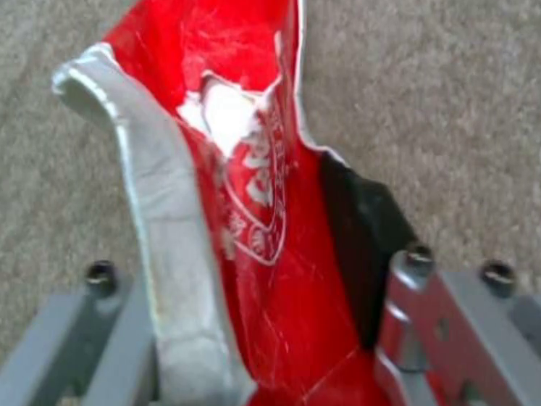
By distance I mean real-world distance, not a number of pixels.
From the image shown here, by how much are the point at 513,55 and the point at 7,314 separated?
0.203 metres

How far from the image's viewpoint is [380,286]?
8.4 centimetres

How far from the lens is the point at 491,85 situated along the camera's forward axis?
5.27 inches

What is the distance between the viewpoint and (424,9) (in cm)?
14.8

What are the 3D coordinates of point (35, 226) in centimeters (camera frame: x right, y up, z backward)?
(-9.5, -0.7, -13.3)

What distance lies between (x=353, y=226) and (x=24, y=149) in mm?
142

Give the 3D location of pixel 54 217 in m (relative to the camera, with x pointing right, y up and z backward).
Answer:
(-0.087, -0.005, -0.134)

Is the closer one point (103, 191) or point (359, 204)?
point (359, 204)

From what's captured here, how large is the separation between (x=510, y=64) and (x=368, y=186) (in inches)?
3.27

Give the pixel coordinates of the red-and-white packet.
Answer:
[241,68]

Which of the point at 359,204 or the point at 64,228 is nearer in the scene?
the point at 359,204

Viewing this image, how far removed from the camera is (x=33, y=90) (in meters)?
0.156

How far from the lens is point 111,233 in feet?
0.424

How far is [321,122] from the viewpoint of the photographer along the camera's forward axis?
13.6 cm

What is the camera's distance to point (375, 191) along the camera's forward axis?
0.094 metres

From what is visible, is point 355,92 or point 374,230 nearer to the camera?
point 374,230

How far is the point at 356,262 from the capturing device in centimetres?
9.4

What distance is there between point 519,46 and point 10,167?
21.0 centimetres
